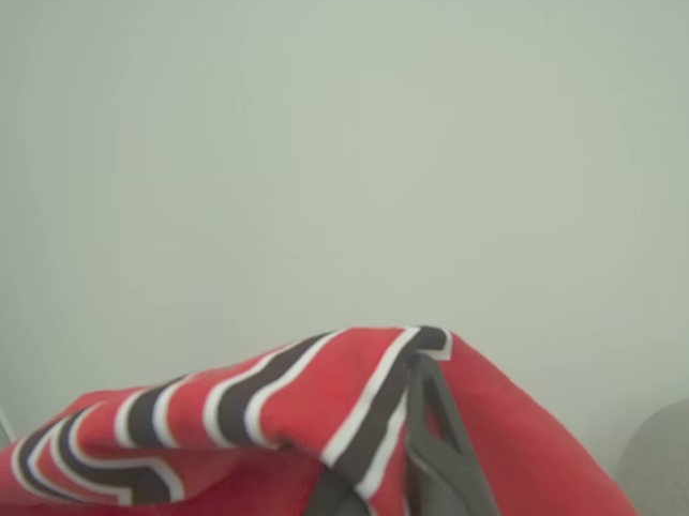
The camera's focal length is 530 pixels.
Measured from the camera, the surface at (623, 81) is 22.3 inches away.
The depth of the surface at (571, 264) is 24.8 inches.
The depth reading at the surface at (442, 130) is 24.8 inches.
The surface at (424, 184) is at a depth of 25.6 inches.
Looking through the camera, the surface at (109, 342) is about 32.8 inches away.
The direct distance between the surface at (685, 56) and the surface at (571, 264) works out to 9.7 inches.
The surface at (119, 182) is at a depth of 29.7 inches.
